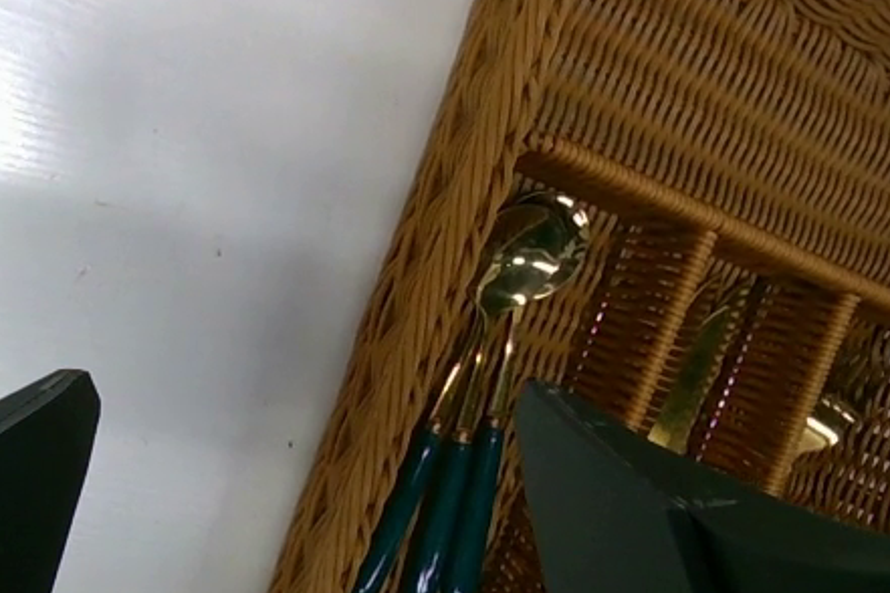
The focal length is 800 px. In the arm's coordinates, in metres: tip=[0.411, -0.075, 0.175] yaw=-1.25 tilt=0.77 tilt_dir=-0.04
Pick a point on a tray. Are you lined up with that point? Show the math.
Tray: at (382, 362)
Spot straight below the gripper: (178, 277)
Offset right in the picture ≈ 0.071 m
Offset up in the picture ≈ -0.031 m
Picture right, in the arm's axes = (cos(yaw), sin(yaw)) = (cos(-1.25), sin(-1.25)) = (0.315, -0.949)
Picture up, in the arm's axes = (-sin(yaw), cos(yaw)) = (0.949, 0.315)
Move = offset right × picture right + offset up × picture up = 0.071 × (0.315, -0.949) + (-0.031) × (0.949, 0.315) = (-0.007, -0.077) m
Target = tip + move = (0.411, -0.075) + (-0.007, -0.077) = (0.404, -0.152) m
Distance to move = √((-0.007)² + (-0.077)²) = 0.077 m
Lined up (within 0.02 m)? 0.077 ≥ 0.02, so no
